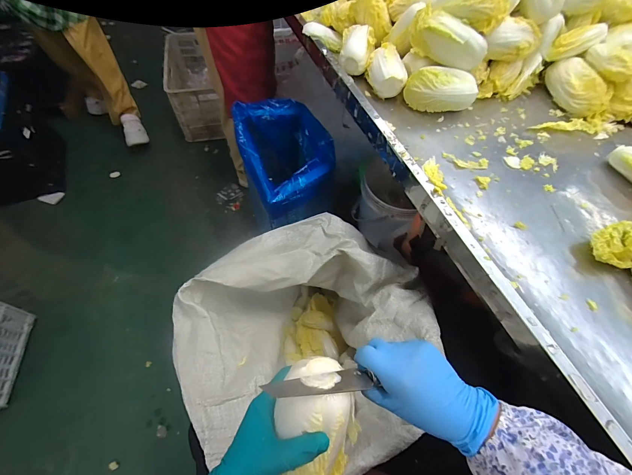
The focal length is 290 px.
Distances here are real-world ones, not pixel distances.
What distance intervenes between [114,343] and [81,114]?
5.604 ft

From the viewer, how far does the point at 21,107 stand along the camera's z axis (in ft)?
4.905

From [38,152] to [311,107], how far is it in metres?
1.425

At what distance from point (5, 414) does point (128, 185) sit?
3.668 feet

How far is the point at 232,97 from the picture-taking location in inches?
42.95

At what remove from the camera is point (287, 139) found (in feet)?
3.319

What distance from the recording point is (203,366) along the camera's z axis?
0.509 meters

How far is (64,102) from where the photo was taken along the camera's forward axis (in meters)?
1.868

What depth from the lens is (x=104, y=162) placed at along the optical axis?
170.0cm

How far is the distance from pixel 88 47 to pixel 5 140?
1.984 ft

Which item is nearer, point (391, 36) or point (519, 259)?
point (519, 259)

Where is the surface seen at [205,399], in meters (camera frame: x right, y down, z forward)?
(-0.180, 0.265, 0.467)

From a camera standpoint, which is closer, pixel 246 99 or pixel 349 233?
pixel 349 233

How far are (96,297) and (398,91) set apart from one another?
4.708 feet

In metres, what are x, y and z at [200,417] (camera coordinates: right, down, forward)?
(-0.181, 0.281, 0.447)

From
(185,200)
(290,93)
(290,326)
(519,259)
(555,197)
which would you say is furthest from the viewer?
(185,200)

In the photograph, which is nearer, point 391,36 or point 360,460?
point 360,460

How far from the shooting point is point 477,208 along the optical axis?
483mm

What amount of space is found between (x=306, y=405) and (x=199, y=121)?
1.814 meters

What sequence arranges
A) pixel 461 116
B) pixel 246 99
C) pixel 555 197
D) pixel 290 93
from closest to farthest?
1. pixel 555 197
2. pixel 461 116
3. pixel 246 99
4. pixel 290 93

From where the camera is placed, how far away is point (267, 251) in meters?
0.658

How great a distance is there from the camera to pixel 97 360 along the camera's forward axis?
111.2 centimetres

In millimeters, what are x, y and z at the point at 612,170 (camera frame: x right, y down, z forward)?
(557, -125, 537)
